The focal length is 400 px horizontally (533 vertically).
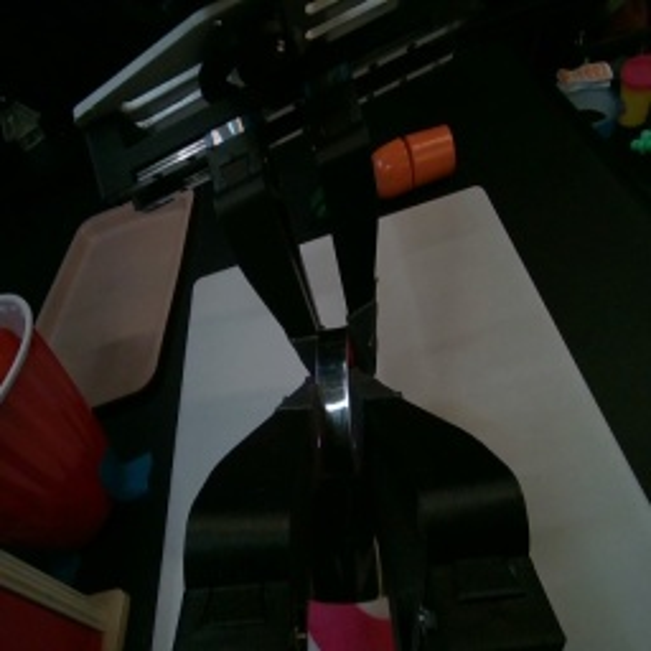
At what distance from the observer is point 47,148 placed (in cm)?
65.2

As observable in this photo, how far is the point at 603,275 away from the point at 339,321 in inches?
7.82

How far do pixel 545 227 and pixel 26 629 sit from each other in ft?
1.30

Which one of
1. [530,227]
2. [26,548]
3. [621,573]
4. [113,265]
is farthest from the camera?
[113,265]

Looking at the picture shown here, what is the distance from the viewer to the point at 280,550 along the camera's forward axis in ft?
0.23

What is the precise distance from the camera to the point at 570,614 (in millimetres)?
193

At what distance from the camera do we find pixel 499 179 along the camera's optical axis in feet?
1.21

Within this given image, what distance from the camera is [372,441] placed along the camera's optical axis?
0.11 metres

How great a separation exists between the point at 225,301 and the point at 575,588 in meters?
0.30

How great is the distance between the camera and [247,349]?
327mm

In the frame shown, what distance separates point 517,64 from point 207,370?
0.44m

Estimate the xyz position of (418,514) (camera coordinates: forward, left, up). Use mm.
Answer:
(75, -17, -26)

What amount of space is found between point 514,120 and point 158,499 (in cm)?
42.6

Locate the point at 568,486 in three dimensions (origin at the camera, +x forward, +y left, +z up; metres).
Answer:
(0.222, -0.136, -0.066)

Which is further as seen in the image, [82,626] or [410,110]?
[410,110]

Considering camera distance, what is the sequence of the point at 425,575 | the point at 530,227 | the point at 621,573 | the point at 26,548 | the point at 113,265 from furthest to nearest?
the point at 113,265, the point at 530,227, the point at 26,548, the point at 621,573, the point at 425,575

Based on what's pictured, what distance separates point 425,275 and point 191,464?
21.1cm

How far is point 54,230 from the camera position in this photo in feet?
1.65

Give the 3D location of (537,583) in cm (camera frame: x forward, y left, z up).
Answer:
(6.9, -3.7, -3.3)

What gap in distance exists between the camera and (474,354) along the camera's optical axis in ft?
0.92

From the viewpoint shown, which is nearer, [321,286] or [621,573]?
[621,573]

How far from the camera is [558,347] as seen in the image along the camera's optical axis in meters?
0.27

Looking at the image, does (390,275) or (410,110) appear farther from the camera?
(410,110)
